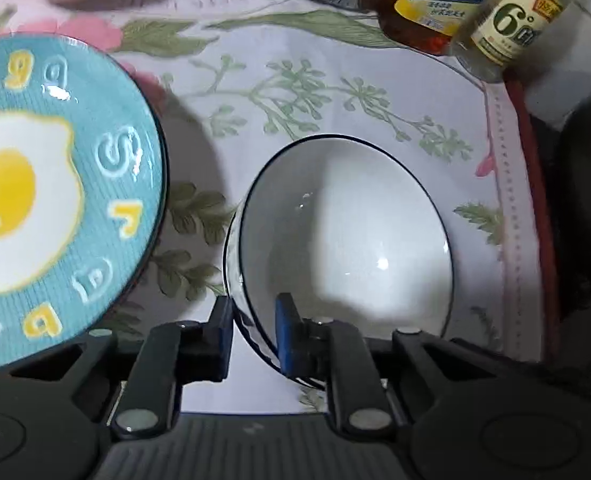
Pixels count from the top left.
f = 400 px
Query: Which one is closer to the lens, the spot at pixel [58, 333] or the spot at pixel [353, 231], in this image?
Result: The spot at pixel [58, 333].
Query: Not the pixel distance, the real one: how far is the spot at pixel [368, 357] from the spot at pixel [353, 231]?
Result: 138 mm.
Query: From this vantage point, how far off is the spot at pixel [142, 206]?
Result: 192 mm.
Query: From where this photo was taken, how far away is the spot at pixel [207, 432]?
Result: 58 mm.
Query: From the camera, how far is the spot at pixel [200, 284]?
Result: 224 mm.
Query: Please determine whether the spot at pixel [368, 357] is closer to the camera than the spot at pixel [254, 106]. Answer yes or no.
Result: Yes.
